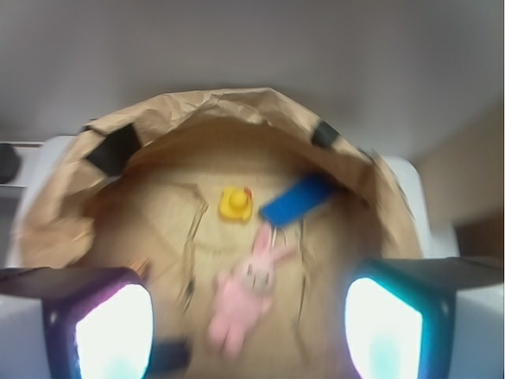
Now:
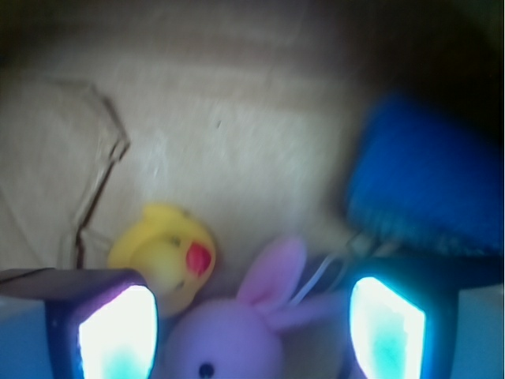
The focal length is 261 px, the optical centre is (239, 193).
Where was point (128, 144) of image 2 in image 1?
[208, 205]
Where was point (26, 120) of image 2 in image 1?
[163, 199]
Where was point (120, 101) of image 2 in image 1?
[203, 189]
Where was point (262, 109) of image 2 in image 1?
[256, 188]
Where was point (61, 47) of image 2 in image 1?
[177, 170]
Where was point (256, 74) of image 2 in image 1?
[253, 176]
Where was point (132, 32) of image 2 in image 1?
[206, 165]
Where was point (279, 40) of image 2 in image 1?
[259, 164]
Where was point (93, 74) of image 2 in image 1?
[191, 180]
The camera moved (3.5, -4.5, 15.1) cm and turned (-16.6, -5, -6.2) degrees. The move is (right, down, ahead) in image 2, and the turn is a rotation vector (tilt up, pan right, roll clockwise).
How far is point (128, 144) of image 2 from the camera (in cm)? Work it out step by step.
Same point in image 1: (208, 205)
Lens distortion: small
Without the rotation = (208, 205) rotated by (16.6, 5, 6.2) degrees = (233, 126)
Shift in x = 233 - 128 = 105 px
Pixels from centre = 233 - 239 = -6 px
Depth = (focal length * move right - pixels from centre * move ahead) / shift = (261 * 3.5 - (-6) * 15.1) / 105 = (913.5 - (-90.6)) / 105 = 1004.1 / 105 = 9.6 cm
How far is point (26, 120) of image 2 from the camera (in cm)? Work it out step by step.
Same point in image 1: (163, 199)
Lens distortion: too large to triangulate
Estimated depth ≈ 9.4 cm
